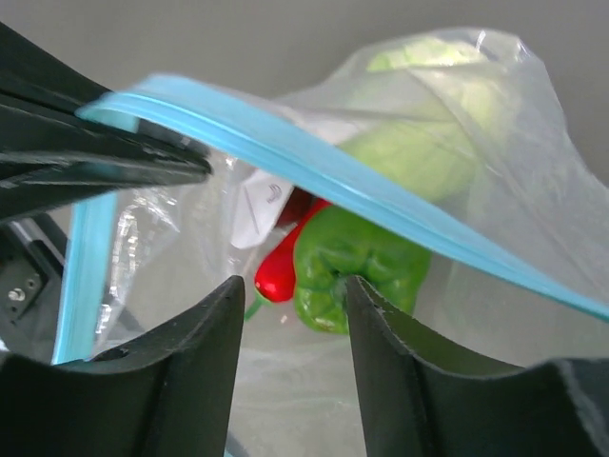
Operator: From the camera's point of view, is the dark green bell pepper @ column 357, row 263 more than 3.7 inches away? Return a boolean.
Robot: True
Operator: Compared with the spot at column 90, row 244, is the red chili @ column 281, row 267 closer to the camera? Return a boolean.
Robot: False
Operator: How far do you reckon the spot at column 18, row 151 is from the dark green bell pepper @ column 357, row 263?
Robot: 5.7 inches
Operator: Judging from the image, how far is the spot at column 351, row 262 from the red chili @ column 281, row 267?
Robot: 2.5 inches
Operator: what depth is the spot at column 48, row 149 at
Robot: 3.2 inches
